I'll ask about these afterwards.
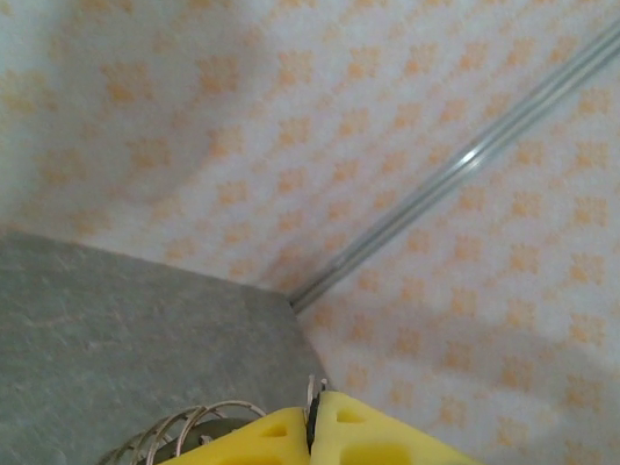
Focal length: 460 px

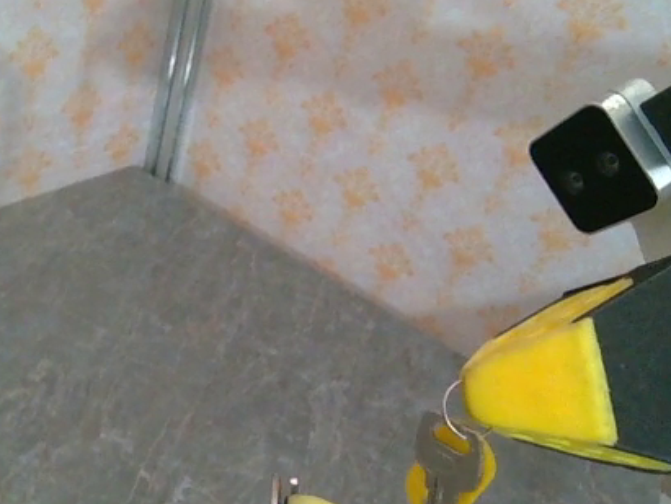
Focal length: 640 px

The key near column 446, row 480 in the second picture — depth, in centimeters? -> About 20.1 cm.
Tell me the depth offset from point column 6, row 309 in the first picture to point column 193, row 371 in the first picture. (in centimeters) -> About 14.4 cm.
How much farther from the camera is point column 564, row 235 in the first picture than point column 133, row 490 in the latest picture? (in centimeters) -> 30.8 cm.
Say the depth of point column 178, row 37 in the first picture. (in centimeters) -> About 45.5 cm.
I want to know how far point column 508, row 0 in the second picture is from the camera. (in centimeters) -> About 62.8 cm.
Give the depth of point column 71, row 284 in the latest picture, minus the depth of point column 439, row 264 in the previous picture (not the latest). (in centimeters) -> -24.7 cm.
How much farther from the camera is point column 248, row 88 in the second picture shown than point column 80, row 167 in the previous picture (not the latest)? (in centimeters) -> 26.9 cm.
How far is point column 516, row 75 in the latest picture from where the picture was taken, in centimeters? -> About 64.5 cm.
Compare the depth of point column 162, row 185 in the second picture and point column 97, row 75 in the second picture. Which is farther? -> Point column 162, row 185 in the second picture.
